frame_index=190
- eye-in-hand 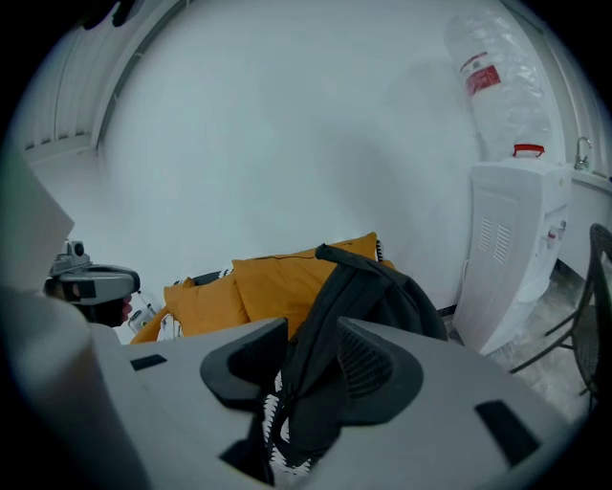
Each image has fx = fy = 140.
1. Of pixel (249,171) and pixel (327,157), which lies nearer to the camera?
pixel (327,157)
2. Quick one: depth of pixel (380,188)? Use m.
0.480 m
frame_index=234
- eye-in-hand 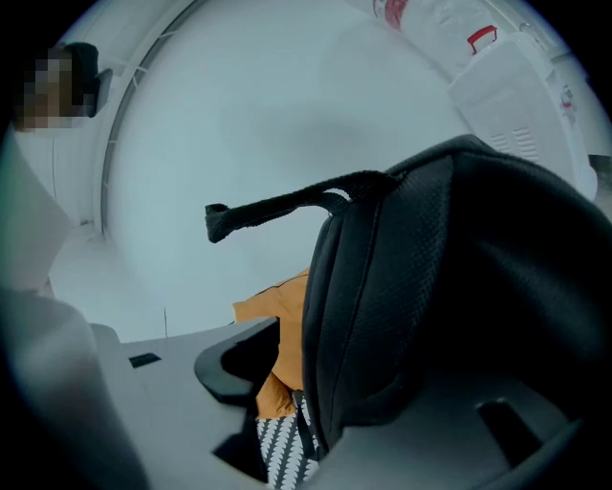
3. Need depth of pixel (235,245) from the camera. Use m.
0.576 m
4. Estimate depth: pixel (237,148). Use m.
0.453 m
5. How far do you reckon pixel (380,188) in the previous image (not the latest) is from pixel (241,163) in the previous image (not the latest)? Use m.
0.573 m
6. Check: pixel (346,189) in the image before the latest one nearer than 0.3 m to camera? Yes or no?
no
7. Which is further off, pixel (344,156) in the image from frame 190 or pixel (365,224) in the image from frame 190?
pixel (365,224) in the image from frame 190
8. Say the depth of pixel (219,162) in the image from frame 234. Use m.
0.483 m
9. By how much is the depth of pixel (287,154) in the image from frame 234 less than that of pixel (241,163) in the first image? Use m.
0.121 m
